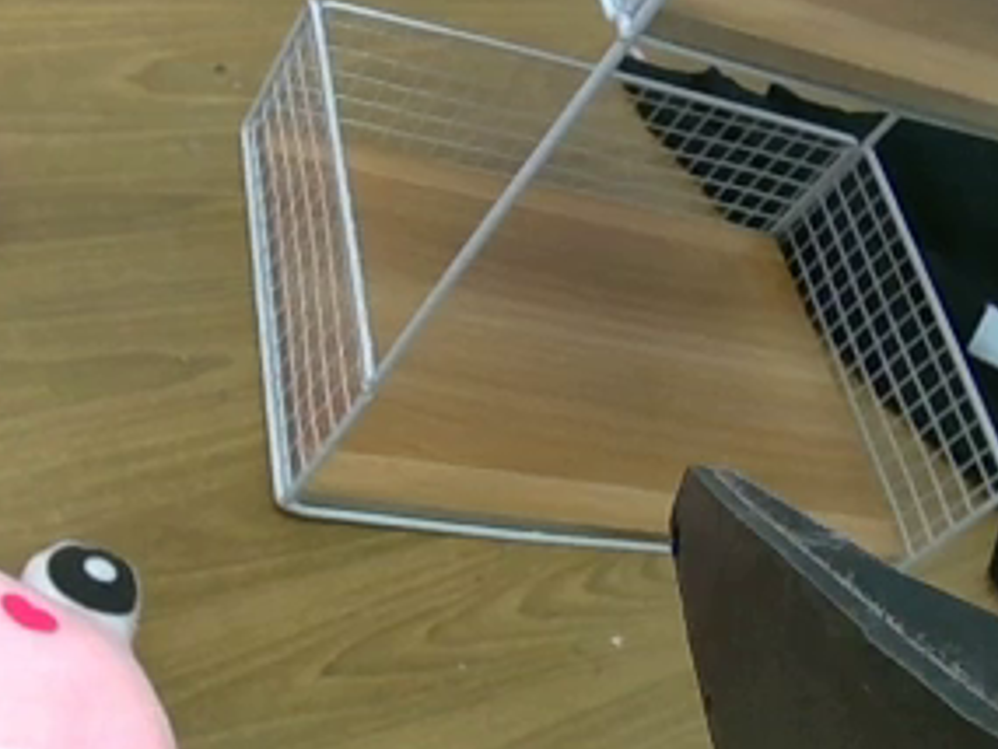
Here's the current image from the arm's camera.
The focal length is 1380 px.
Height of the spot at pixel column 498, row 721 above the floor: 0.0 centimetres.
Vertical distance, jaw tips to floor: 29.3 centimetres.
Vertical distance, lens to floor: 41.4 centimetres.
